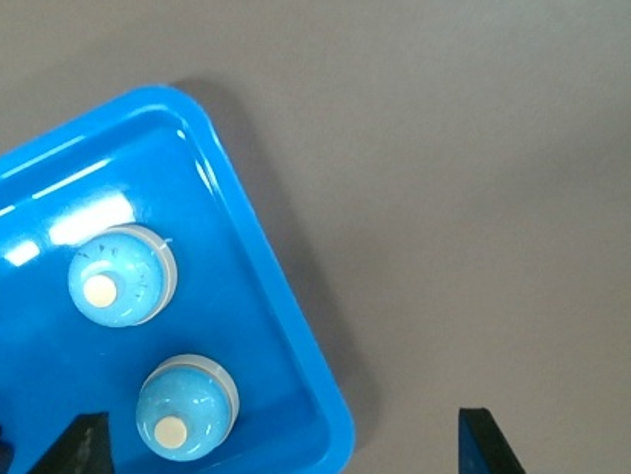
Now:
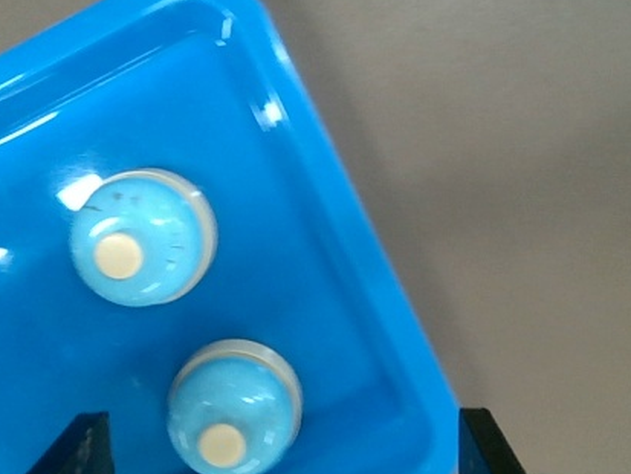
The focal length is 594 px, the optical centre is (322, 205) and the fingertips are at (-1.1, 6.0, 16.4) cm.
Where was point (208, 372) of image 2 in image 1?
[166, 378]
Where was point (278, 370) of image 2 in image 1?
[220, 379]
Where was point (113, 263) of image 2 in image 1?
[97, 296]
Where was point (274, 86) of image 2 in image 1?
[214, 171]
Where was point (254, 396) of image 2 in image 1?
[199, 398]
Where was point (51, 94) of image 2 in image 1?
[57, 171]
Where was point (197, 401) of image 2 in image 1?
[157, 399]
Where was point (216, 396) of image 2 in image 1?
[170, 396]
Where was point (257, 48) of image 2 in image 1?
[202, 143]
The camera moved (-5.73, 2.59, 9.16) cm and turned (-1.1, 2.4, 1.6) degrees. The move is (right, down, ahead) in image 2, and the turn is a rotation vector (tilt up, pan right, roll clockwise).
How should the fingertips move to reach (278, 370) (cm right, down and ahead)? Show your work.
Same point in image 1: (220, 379)
Lens distortion: small
Corrected for the turn = (220, 379) rotated by (1.1, -2.4, -1.6) degrees = (200, 371)
Parallax in x = 200 - 278 = -78 px
Pixels from centre = 200 - 322 = -122 px
Depth = (focal length * move right - pixels from centre * move ahead) / parallax = (594 * (-5.73) - (-122) * 9.16) / (-78) = (-3403.62 - (-1117.52)) / (-78) = -2286.1 / (-78) = 29.3 cm
Right of the camera = (x - centre x) * depth / focal length = (278 - 322) * 29.3 / 594 = -2.2 cm
Down from the camera = (y - centre y) * depth / focal length = (370 - 205) * 29.3 / 594 = 8.1 cm
Offset = (right, down, depth) - fingertips = (-2.2, 8.1, 29.3) - (-1.1, 6.0, 16.4) = (-1.1, 2.1, 12.9) cm
Between the fingers? no
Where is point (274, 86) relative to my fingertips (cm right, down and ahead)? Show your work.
Same point in image 1: (214, 171)
Lens distortion: small
Corrected for the turn = (214, 171) rotated by (1.1, -2.4, -1.6) degrees = (187, 163)
Parallax in x = 187 - 274 = -87 px
Pixels from centre = 187 - 322 = -135 px
Depth = (focal length * move right - pixels from centre * move ahead) / parallax = (594 * (-5.73) - (-135) * 9.16) / (-87) = (-3403.62 - (-1236.6)) / (-87) = -2167.02 / (-87) = 24.9 cm
Right of the camera = (x - centre x) * depth / focal length = (274 - 322) * 24.9 / 594 = -2.0 cm
Down from the camera = (y - centre y) * depth / focal length = (86 - 205) * 24.9 / 594 = -5.0 cm
Offset = (right, down, depth) - fingertips = (-2.0, -5.0, 24.9) - (-1.1, 6.0, 16.4) = (-0.9, -11.0, 8.5) cm
Between the fingers? no
